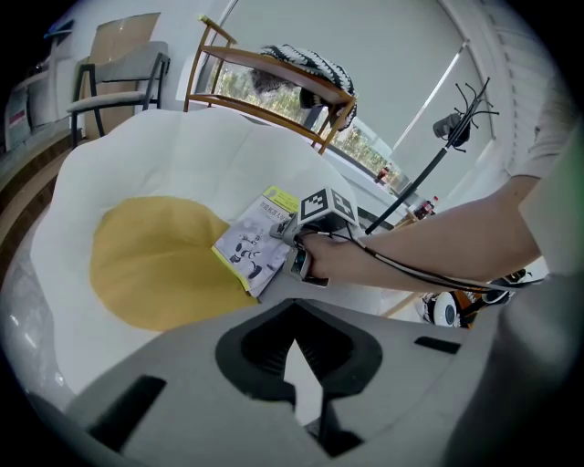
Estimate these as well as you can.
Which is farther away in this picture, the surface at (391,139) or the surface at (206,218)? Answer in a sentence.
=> Comparing the surface at (206,218) and the surface at (391,139), the more distant object is the surface at (391,139).
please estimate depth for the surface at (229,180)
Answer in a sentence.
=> The surface at (229,180) has a depth from the camera of 15.4 inches.
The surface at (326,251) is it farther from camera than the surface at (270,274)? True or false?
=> False.
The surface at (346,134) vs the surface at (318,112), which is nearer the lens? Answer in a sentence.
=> Looking at the surface at (346,134) and the surface at (318,112), the camera sits closer to the surface at (318,112).
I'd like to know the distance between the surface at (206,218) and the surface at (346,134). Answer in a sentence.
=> The distance of the surface at (206,218) from the surface at (346,134) is about 54.0 inches.
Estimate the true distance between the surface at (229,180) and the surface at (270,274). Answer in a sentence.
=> A straight line from the surface at (229,180) to the surface at (270,274) would be 12.2 inches long.
